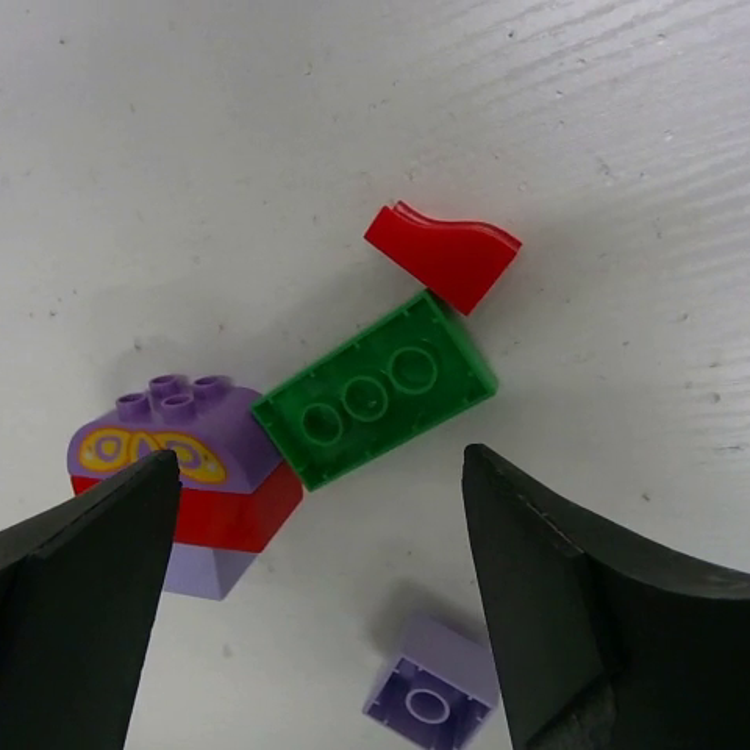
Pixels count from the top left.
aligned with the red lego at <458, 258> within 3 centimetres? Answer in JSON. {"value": false}
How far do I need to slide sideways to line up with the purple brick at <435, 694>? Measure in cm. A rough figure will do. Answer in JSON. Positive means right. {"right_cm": 3}
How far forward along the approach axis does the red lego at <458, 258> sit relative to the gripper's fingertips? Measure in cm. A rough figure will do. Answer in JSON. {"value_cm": 3}
